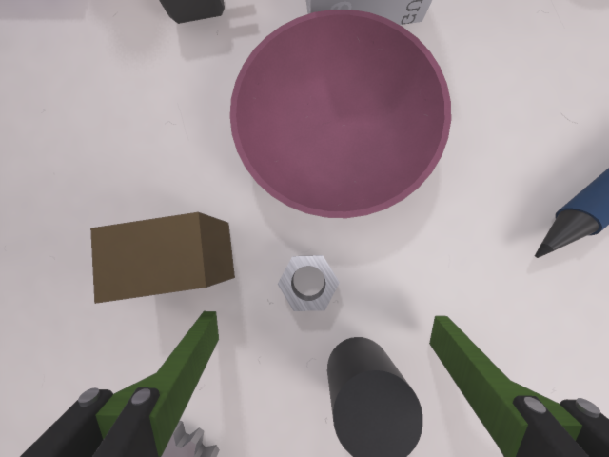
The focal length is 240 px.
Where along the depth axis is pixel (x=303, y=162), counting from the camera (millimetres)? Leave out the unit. 129
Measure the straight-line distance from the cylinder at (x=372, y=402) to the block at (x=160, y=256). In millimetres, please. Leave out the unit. 98
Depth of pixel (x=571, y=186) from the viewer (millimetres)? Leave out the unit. 127
